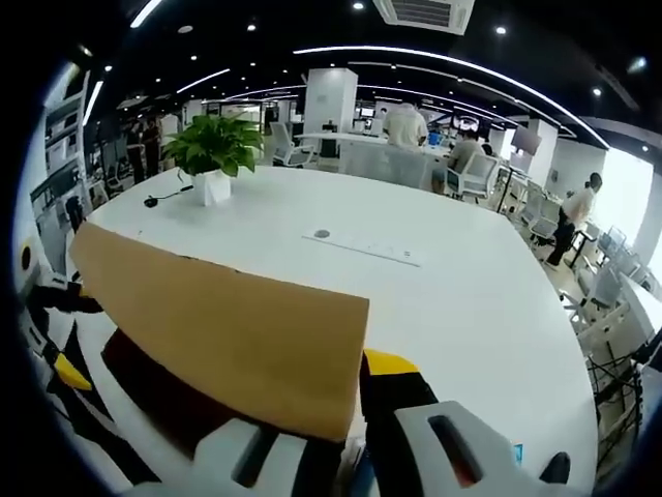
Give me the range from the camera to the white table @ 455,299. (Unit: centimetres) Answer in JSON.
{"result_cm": 38}
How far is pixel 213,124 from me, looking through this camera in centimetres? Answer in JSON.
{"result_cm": 51}
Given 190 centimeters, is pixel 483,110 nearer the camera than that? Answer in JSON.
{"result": false}
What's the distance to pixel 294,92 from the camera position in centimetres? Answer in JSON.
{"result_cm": 477}
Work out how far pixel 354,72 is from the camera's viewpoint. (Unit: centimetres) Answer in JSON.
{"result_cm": 419}
